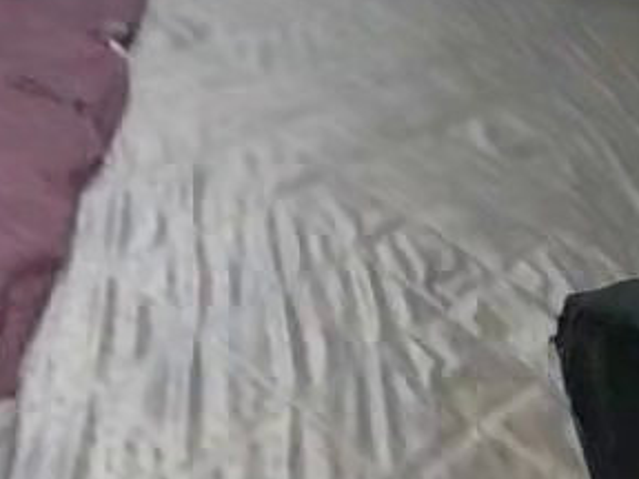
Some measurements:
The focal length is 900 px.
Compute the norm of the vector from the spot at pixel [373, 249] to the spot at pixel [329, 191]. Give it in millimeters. Roughly 88 millimeters.
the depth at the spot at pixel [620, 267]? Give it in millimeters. Roughly 892 millimeters.
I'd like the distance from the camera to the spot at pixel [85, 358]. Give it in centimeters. Roughly 62.0 centimeters.
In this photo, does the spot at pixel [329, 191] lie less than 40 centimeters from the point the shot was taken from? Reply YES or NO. NO.
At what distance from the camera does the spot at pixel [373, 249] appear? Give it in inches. Roughly 32.1 inches.
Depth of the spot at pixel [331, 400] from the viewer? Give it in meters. Roughly 0.652 meters.
